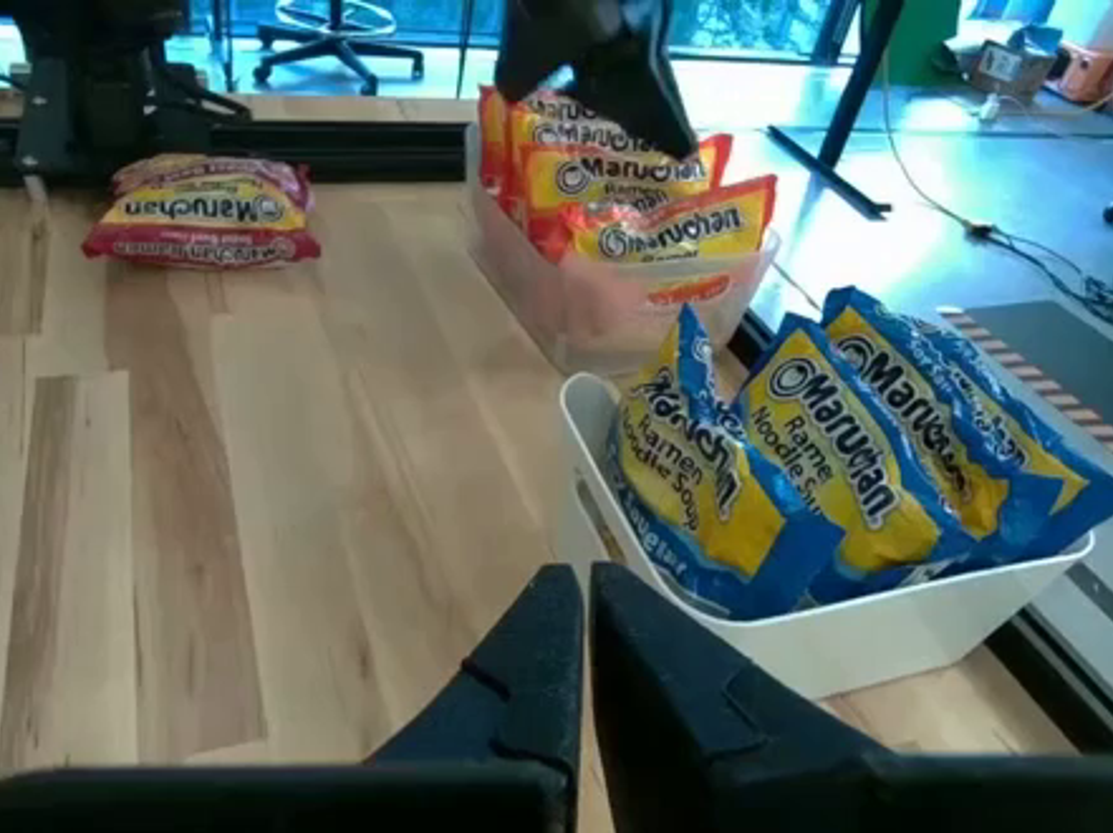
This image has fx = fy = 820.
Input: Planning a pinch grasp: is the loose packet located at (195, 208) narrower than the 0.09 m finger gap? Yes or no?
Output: No
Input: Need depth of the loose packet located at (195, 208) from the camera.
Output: 50.1 cm
